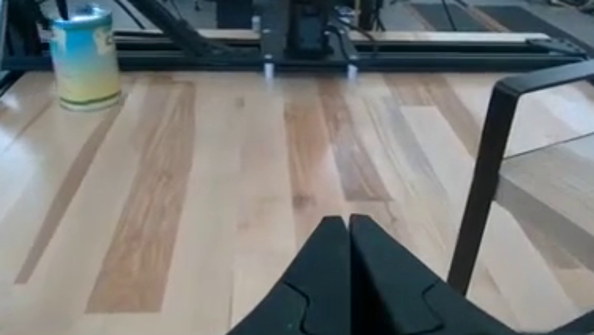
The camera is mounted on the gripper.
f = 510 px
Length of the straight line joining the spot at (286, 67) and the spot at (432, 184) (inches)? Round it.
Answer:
11 inches
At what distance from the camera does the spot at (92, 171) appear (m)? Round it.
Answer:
0.45 meters
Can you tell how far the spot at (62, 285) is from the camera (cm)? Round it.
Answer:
33 centimeters
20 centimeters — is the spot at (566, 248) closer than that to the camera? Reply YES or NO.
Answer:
YES
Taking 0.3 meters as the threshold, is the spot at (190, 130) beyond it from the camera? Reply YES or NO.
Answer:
YES
